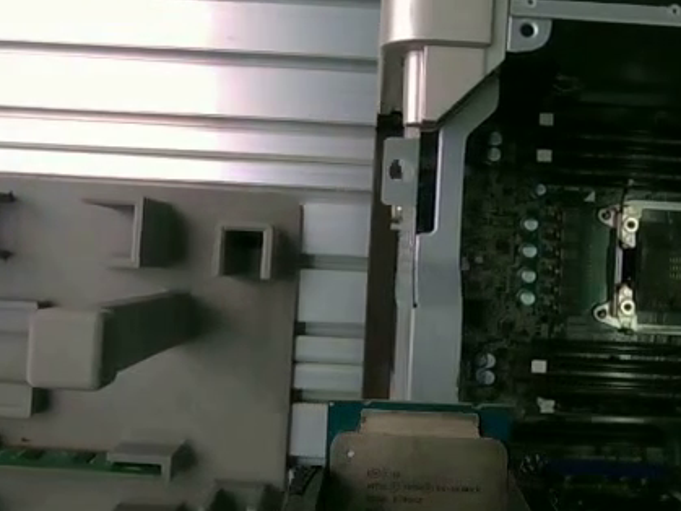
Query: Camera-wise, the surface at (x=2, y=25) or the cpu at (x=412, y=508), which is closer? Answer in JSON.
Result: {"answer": "cpu at (x=412, y=508)"}
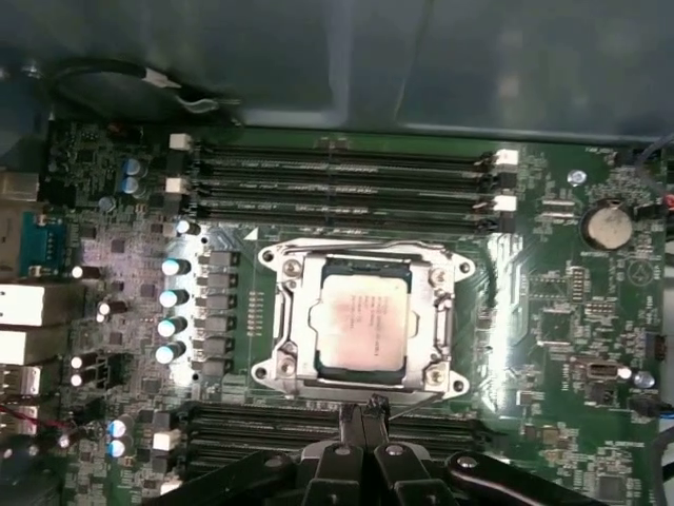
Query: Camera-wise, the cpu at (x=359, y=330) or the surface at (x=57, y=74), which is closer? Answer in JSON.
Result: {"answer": "surface at (x=57, y=74)"}
